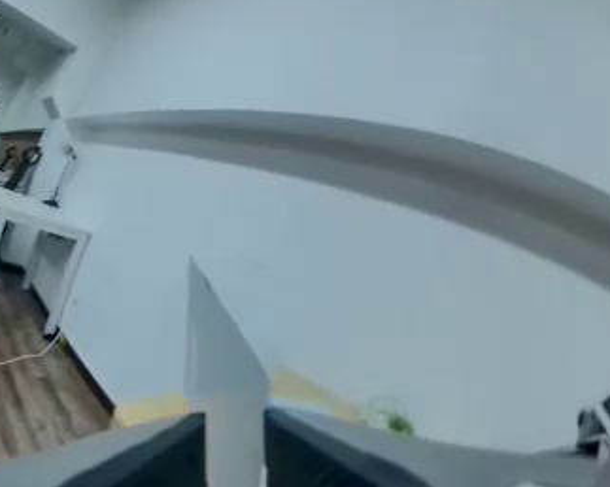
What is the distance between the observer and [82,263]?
4.422 ft

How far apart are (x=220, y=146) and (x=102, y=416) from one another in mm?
1370

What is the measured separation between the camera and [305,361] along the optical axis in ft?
2.731

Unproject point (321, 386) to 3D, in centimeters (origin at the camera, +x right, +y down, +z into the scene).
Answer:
(6.5, 41.7, 79.6)

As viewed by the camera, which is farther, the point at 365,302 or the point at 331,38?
the point at 331,38

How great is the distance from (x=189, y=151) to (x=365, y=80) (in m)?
0.824

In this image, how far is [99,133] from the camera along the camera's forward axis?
1.671m

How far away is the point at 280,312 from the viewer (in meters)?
0.899

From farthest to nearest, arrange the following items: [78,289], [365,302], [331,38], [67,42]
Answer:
[67,42] > [78,289] > [331,38] > [365,302]

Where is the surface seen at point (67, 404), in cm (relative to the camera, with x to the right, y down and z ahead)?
(-103.9, 73.3, 86.1)

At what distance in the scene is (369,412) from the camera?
64.1 cm

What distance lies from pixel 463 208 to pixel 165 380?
1.199 metres

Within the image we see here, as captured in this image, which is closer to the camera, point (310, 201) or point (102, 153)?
point (310, 201)

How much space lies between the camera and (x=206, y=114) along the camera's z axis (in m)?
1.085

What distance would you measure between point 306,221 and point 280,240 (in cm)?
10.8

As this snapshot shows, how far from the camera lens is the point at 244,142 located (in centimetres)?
113.6

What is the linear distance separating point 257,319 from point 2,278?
2.237m

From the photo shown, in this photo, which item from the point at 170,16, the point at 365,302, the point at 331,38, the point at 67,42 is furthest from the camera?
the point at 67,42

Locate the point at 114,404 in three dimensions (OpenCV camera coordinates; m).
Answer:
(-0.857, 0.761, 0.995)

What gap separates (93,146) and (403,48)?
198.5 cm

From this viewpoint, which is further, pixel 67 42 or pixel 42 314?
pixel 67 42

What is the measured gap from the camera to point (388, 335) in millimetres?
786

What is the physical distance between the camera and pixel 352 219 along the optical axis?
0.907m
